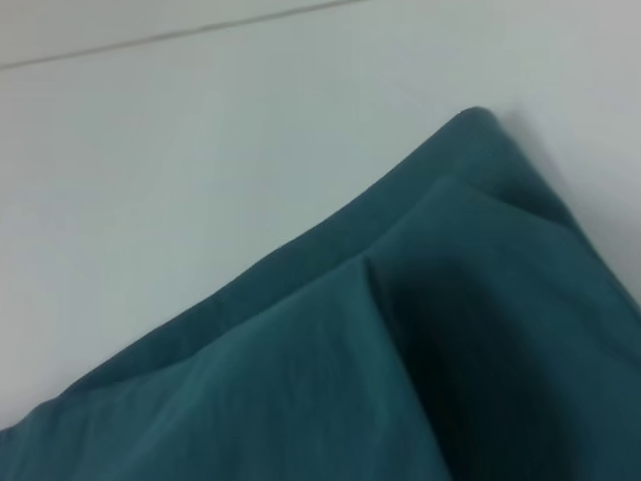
Input: Depth estimate for the point at (382, 210), please. Report lengths in m.
Output: 0.337
Input: Given 0.29 meters, is the point at (69, 3) nearer the camera than that? True or false?
Output: False
Input: How far back from the lens is the point at (574, 369) in m?
Output: 0.272
Input: I'm wondering how far the point at (10, 329) is from the point at (382, 210). Report lengths in m.
Output: 0.196
